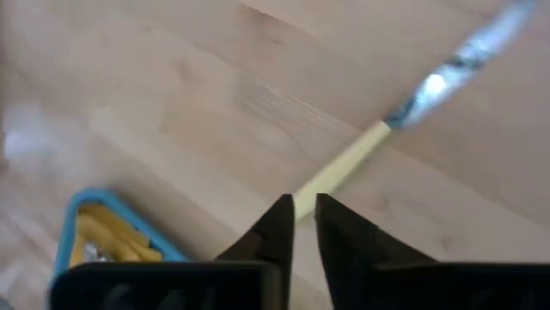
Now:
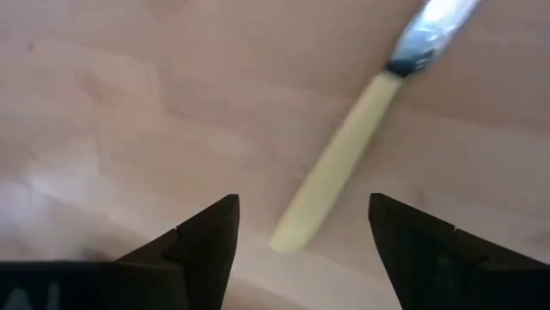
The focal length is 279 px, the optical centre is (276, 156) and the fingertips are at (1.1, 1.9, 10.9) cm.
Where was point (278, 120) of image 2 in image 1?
[310, 129]
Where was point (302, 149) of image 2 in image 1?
[319, 152]
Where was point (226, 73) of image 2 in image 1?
[286, 91]
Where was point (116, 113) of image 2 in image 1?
[194, 93]
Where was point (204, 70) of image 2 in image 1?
[272, 84]
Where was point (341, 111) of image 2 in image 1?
[351, 136]
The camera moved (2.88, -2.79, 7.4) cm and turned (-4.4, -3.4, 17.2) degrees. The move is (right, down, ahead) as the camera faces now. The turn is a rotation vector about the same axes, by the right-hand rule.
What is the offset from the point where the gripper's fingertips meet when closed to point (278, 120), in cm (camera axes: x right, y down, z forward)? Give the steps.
In image 1: (310, 129)
Lens distortion: small
With the camera's turn undone = (310, 129) rotated by (4.4, 3.4, -17.2) degrees = (314, 96)
Shift in x = 314 - 278 = 36 px
Pixels from centre = 314 - 276 = 38 px
Depth = (focal length · move right - pixels from centre · move ahead) / shift = (279 · 2.88 - 38 · 7.4) / 36 = (803.52 - 281.2) / 36 = 522.32 / 36 = 14.5 cm
Right of the camera = (x - centre x) · depth / focal length = (278 - 276) · 14.5 / 279 = 0.1 cm
Down from the camera = (y - centre y) · depth / focal length = (120 - 156) · 14.5 / 279 = -1.9 cm
From the fingertips = (right, down, depth) - fingertips = (0.1, -1.9, 14.5) - (1.1, 1.9, 10.9) = (-1.0, -3.8, 3.6) cm
If I closed now, would that point be between the fingertips? no
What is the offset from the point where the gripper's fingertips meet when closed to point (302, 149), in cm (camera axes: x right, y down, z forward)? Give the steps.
In image 1: (319, 152)
Lens distortion: small
With the camera's turn undone = (319, 152) rotated by (4.4, 3.4, -17.2) degrees = (330, 115)
Shift in y = 115 - 149 = -34 px
Pixels from centre = 115 - 156 = -41 px
Depth = (focal length · move down - pixels from centre · move ahead) / shift = (279 · (-2.79) - (-41) · 7.4) / (-34) = (-778.41 - (-303.4)) / (-34) = -475.01 / (-34) = 14.0 cm
Right of the camera = (x - centre x) · depth / focal length = (302 - 276) · 14.0 / 279 = 1.3 cm
Down from the camera = (y - centre y) · depth / focal length = (149 - 156) · 14.0 / 279 = -0.4 cm
From the fingertips = (right, down, depth) - fingertips = (1.3, -0.4, 14.0) - (1.1, 1.9, 10.9) = (0.2, -2.3, 3.1) cm
If I closed now, would that point be between the fingertips? no
